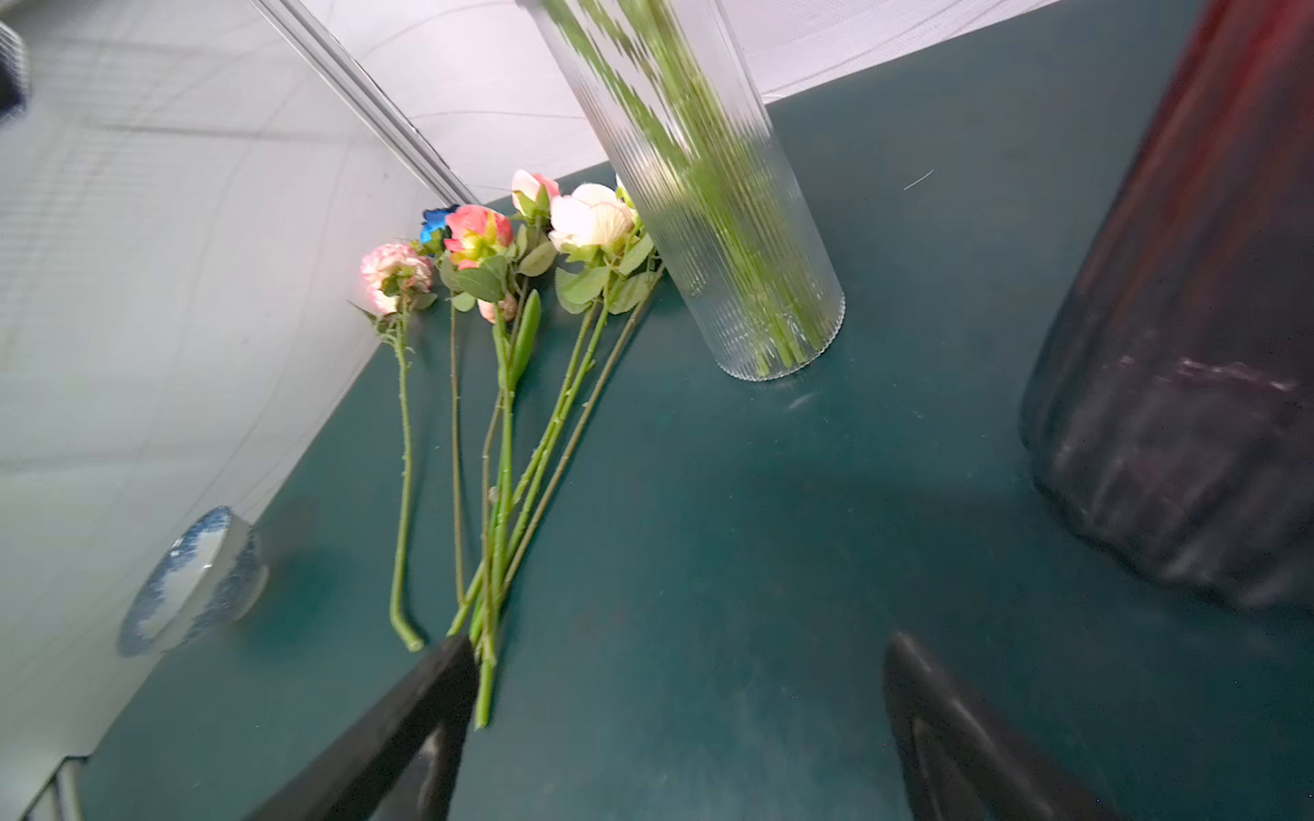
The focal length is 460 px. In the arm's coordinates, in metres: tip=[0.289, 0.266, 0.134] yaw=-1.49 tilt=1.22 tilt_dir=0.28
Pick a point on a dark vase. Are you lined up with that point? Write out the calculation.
Dark vase: at (1170, 391)
Spot straight below the gripper: (825, 738)
Error right in the image ≈ 0.119 m
Error up in the image ≈ 0.056 m
Image right, in the arm's axes = (cos(yaw), sin(yaw)) = (cos(-1.49), sin(-1.49)) = (0.081, -0.997)
Image up, in the arm's axes = (-sin(yaw), cos(yaw)) = (0.997, 0.081)
Move = error right × image right + error up × image up = 0.119 × (0.081, -0.997) + 0.056 × (0.997, 0.081) = (0.065, -0.114) m
New position = tip + move = (0.289, 0.266) + (0.065, -0.114) = (0.354, 0.152) m
Distance to move = √(0.065² + (-0.114)²) = 0.131 m
Lined up (within 0.02 m)? 0.131 ≥ 0.02, so no
